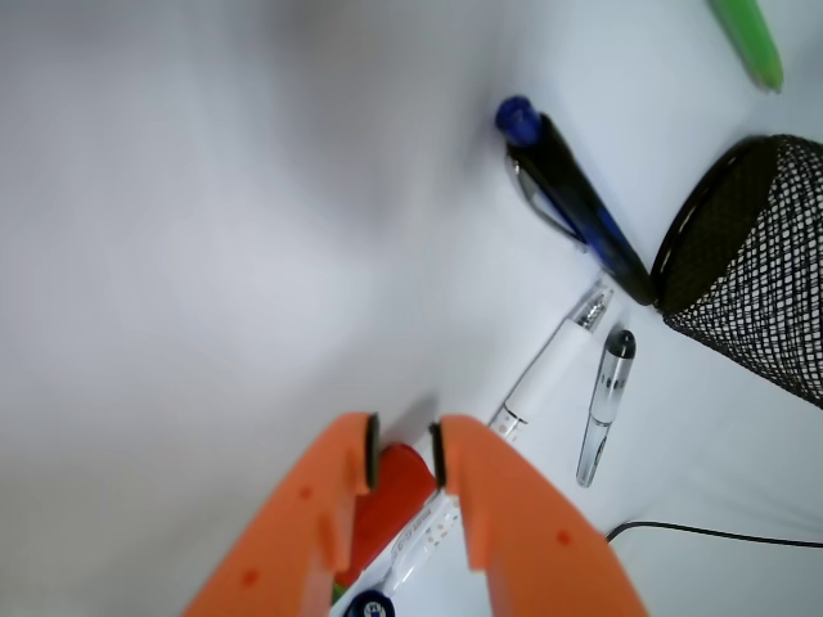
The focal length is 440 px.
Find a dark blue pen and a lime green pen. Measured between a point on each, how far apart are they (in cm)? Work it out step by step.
Dark blue pen: at (572, 207), depth ≈ 10.5 cm
Lime green pen: at (752, 39), depth ≈ 12.5 cm
Offset in the image plane ≈ 8.0 cm
Depth offset = 12.5 − 10.5 = 2.0 cm
Total distance = √(offset in the image plane² + depth offset²) = √(8.0² + 2.0²) = 8.2 cm
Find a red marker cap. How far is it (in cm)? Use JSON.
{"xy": [387, 508], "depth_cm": 11.4}
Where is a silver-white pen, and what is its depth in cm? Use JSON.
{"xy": [605, 405], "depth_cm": 20.4}
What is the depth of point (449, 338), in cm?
11.8
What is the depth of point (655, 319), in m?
0.207
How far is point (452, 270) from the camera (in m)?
0.106
